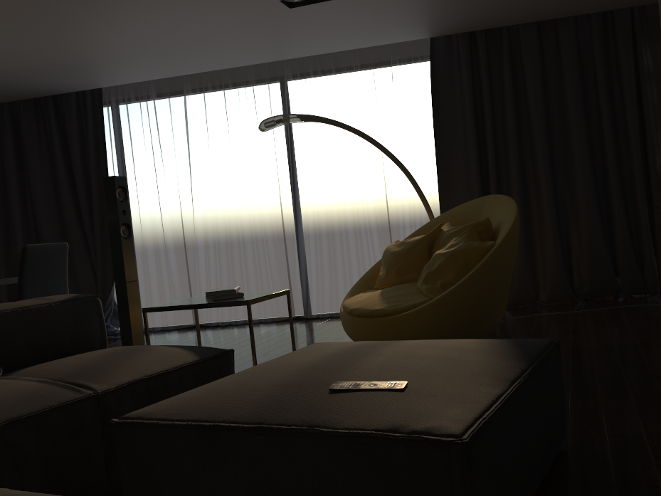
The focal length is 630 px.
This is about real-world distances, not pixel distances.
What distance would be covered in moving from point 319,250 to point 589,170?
8.93 ft

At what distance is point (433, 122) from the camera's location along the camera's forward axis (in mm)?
5632

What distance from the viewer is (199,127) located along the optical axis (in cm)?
668

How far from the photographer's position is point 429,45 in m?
6.01

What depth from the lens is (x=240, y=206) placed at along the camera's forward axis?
657 cm

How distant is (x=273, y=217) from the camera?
21.4ft

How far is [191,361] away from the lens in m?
2.59

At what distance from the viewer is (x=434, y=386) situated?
1612 millimetres

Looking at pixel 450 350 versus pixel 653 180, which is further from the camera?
pixel 653 180

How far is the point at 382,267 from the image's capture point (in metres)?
4.53

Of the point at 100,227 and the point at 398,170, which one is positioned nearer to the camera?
the point at 398,170

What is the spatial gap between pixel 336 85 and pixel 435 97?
1132 mm

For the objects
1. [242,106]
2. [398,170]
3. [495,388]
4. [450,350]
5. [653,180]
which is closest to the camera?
[495,388]

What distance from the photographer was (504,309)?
3.67 metres

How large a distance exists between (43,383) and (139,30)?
133 inches

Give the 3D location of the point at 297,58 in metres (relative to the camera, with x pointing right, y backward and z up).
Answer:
(-0.32, -6.39, 1.91)

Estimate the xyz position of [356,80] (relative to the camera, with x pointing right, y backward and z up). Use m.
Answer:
(0.27, -6.23, 1.67)

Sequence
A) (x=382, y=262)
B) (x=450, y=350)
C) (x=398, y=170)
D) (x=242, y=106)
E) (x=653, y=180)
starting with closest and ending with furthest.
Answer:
(x=450, y=350)
(x=382, y=262)
(x=653, y=180)
(x=398, y=170)
(x=242, y=106)

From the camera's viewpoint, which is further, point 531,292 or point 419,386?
point 531,292

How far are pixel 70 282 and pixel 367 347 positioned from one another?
569 centimetres

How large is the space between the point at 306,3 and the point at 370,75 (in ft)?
5.61

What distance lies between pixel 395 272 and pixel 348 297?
0.46m

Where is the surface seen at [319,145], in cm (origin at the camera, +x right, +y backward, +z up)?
(-11, -636, 103)
